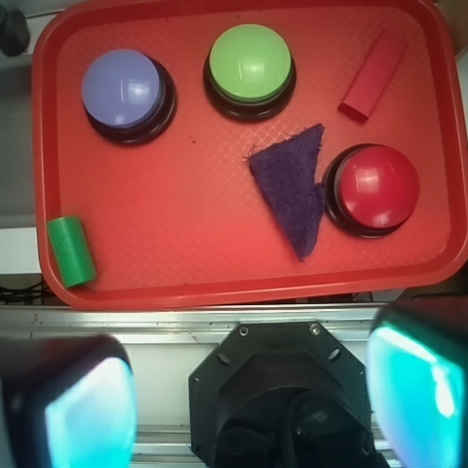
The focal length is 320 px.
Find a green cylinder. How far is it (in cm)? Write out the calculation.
Pixel: (71, 251)
Edge pixels: (61, 217), (81, 284)
Size in pixels = √((81 − 61)² + (284 − 217)²) = 70 px
Physical size ≈ 6.1 cm
Depth = focal length × physical size / size in pixels = 320 × 6.1 / 70 = 27.9 cm
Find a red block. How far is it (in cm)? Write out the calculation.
Pixel: (371, 73)
Edge pixels: (361, 69), (387, 83)
Size in pixels = √((387 − 361)² + (83 − 69)²) = 30 px
Physical size ≈ 3.0 cm
Depth = focal length × physical size / size in pixels = 320 × 3.0 / 30 = 32.0 cm
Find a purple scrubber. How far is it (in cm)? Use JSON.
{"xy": [292, 191], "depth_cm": 28.8}
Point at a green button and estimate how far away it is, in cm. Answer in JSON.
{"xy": [251, 63], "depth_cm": 27.5}
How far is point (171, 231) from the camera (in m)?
0.304
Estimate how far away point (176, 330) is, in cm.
29.1
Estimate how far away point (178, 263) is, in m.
0.303
